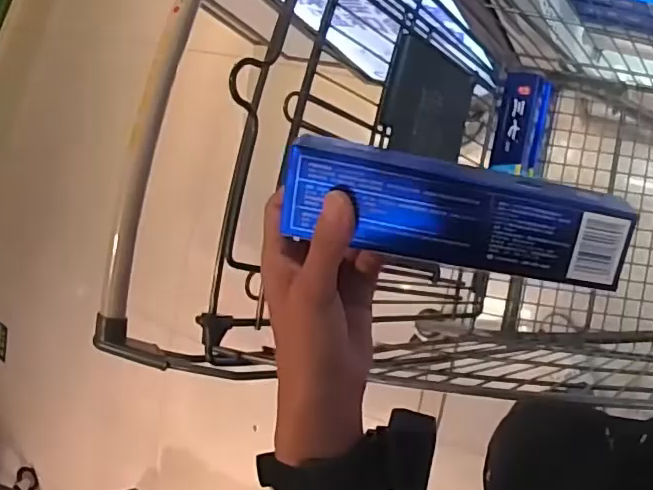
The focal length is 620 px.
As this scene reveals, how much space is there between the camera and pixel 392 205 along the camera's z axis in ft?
1.10

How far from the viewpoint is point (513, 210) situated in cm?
32.3

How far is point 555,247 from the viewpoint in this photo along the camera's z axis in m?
0.32

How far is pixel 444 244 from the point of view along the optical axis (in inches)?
13.16

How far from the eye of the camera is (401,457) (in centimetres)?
36.2

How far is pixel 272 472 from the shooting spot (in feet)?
1.17

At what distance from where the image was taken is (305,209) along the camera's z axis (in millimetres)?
342

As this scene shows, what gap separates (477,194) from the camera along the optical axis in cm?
32.5

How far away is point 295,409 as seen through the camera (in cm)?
34.3
